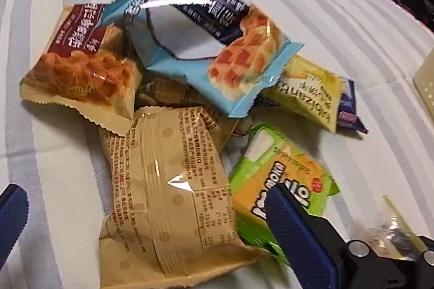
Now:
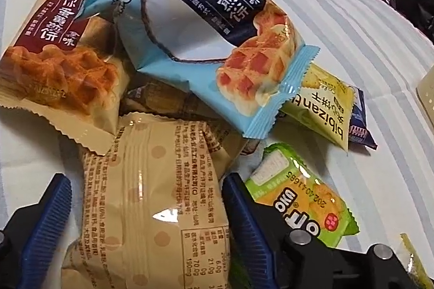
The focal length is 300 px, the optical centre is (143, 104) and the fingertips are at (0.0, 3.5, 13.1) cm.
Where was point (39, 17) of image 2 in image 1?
[65, 28]
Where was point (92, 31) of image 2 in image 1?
[110, 38]
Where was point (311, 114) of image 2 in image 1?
[298, 101]
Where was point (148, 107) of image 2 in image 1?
[157, 99]
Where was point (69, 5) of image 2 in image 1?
[89, 17]
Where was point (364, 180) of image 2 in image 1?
[355, 161]
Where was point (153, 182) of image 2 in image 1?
[166, 156]
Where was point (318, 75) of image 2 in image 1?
[306, 67]
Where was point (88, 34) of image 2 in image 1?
[106, 40]
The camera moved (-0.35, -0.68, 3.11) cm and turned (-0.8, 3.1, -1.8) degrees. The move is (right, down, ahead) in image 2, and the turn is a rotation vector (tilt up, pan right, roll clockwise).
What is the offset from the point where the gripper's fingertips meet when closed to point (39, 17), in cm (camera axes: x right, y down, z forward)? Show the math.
Match in image 1: (65, 28)
Lens distortion: too large to triangulate
Estimated depth ~ 13.6 cm
Right of the camera ~ -5.1 cm
Down from the camera ~ -4.2 cm
Offset = (right, down, depth) - fingertips = (-5.1, -4.2, 13.6) - (0.0, 3.5, 13.1) = (-5.1, -7.7, 0.5) cm
Between the fingers? no
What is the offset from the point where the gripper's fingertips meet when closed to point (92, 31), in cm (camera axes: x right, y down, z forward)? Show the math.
Match in image 1: (110, 38)
Lens distortion: small
Corrected for the turn = (110, 38) rotated by (0.8, -3.1, 1.8) degrees = (96, 32)
Parallax in x = 96 - 92 = 4 px, too small to triangulate
Estimated depth ~ 13.8 cm
Right of the camera = (x - centre x) * depth / focal length = (92 - 143) * 13.8 / 300 = -2.3 cm
Down from the camera = (y - centre y) * depth / focal length = (31 - 104) * 13.8 / 300 = -3.4 cm
Offset = (right, down, depth) - fingertips = (-2.3, -3.4, 13.8) - (0.0, 3.5, 13.1) = (-2.3, -6.9, 0.7) cm
Between the fingers? no
